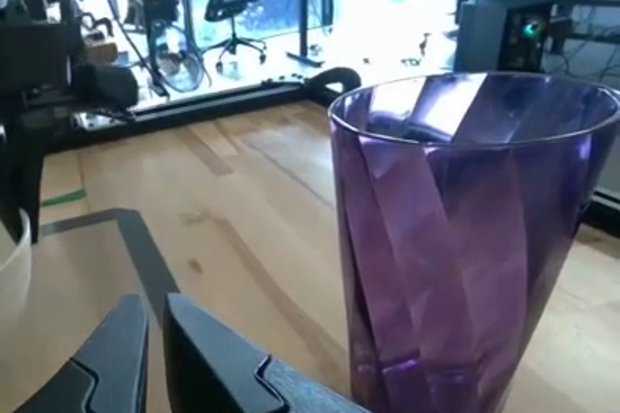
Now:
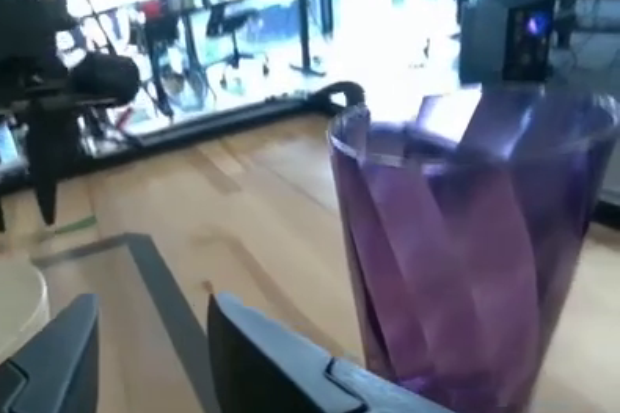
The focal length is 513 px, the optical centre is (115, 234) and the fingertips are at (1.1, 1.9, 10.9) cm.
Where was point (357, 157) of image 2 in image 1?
[358, 134]
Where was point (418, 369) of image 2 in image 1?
[402, 354]
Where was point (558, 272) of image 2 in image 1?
[548, 262]
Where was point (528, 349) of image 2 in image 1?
[512, 337]
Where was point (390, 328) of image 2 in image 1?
[377, 311]
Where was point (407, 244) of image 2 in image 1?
[402, 226]
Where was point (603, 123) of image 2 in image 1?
[604, 115]
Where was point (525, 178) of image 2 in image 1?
[525, 165]
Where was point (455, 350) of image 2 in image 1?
[441, 336]
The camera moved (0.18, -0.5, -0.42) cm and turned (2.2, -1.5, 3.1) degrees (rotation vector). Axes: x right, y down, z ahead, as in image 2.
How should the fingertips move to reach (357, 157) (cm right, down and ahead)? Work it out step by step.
In image 1: (358, 134)
Lens distortion: small
With the camera's turn undone = (358, 134) rotated by (-2.2, 1.5, -3.1) degrees = (368, 140)
Shift in y = 140 - 157 = -17 px
Pixels from centre = 140 - 234 = -94 px
Depth = (focal length · move down - pixels from centre · move ahead) / shift = (513 · (-0.5) - (-94) · (-0.42)) / (-17) = (-256.5 - 39.48) / (-17) = -295.98 / (-17) = 17.4 cm
Right of the camera = (x - centre x) · depth / focal length = (357 - 115) · 17.4 / 513 = 8.2 cm
Down from the camera = (y - centre y) · depth / focal length = (157 - 234) · 17.4 / 513 = -2.6 cm
Offset = (right, down, depth) - fingertips = (8.2, -2.6, 17.4) - (1.1, 1.9, 10.9) = (7.1, -4.5, 6.5) cm
Would the fingertips close on that exact spot? no
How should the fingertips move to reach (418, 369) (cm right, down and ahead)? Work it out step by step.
In image 1: (402, 354)
Lens distortion: small, but the point shifts too little to triangulate reliably
Estimated depth ≈ 20.5 cm
Right of the camera ≈ 12.3 cm
Down from the camera ≈ 5.5 cm
Offset = (right, down, depth) - fingertips = (12.3, 5.5, 20.5) - (1.1, 1.9, 10.9) = (11.2, 3.6, 9.6) cm
Would the fingertips close on that exact spot? no
